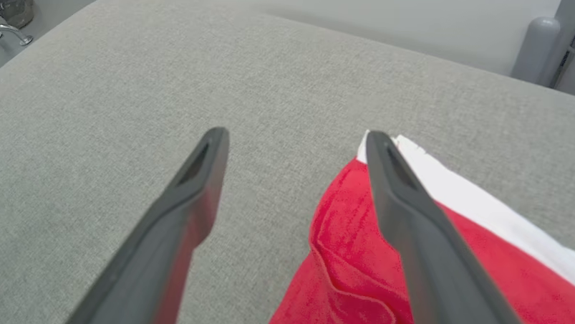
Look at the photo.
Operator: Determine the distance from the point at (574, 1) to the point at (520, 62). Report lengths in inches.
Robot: 4.5 in
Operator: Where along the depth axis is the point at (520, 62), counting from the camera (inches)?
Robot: 19.9 in
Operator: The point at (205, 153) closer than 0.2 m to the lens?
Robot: yes
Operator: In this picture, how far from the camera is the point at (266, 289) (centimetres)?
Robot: 21.9 cm
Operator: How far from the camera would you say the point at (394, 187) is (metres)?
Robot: 0.085 m
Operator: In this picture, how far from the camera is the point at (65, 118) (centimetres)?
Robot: 35.3 cm
